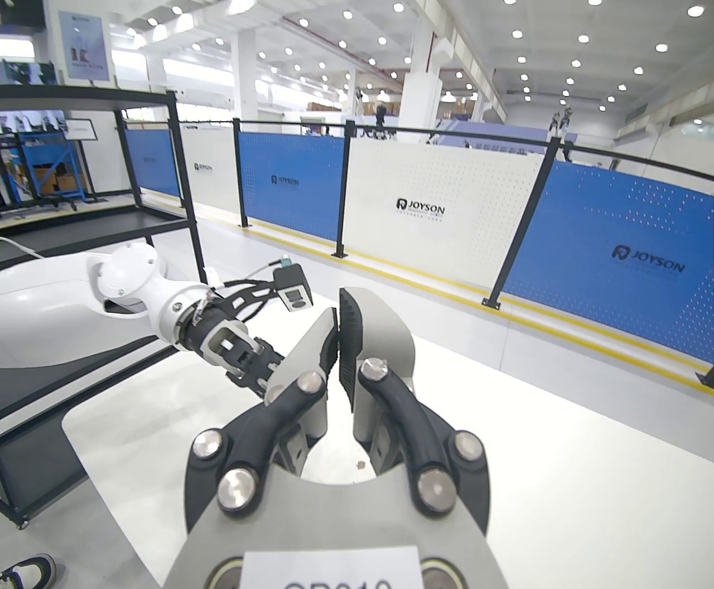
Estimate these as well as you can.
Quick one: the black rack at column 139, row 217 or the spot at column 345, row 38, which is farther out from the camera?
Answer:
The spot at column 345, row 38.
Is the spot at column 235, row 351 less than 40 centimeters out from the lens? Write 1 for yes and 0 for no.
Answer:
1
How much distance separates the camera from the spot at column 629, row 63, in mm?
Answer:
3050 millimeters.
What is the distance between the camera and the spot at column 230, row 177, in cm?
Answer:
193.2 centimeters.
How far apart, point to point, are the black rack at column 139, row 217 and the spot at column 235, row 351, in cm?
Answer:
69.4 centimeters.
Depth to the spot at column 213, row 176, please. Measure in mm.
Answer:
2006 millimeters.
